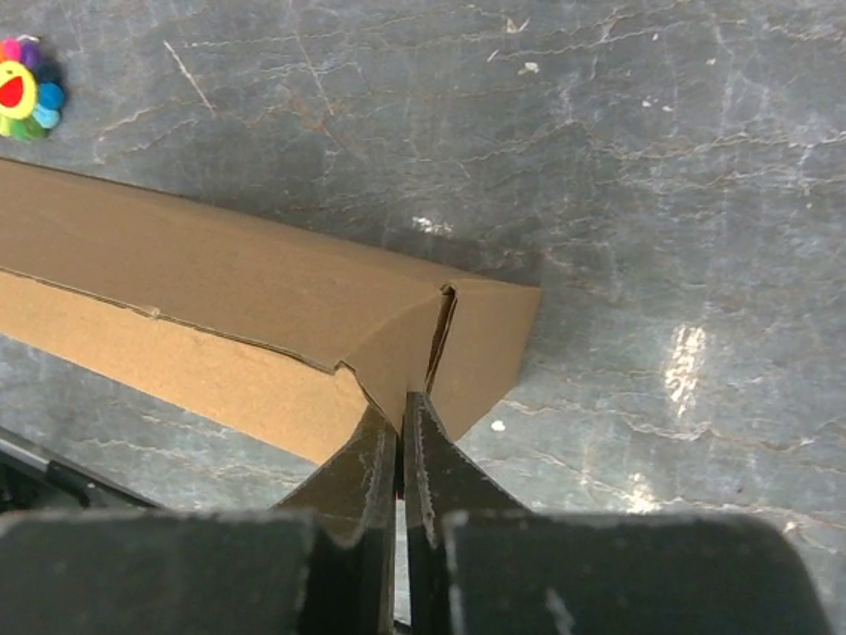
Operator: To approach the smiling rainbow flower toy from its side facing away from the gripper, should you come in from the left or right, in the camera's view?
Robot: left
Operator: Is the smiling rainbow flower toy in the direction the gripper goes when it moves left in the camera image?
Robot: yes
